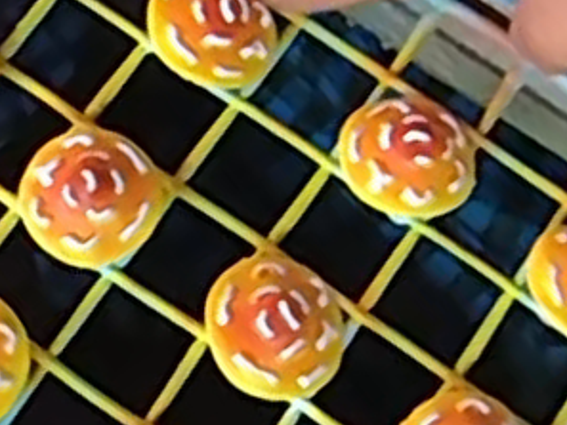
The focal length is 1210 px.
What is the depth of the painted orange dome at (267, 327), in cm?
16.8
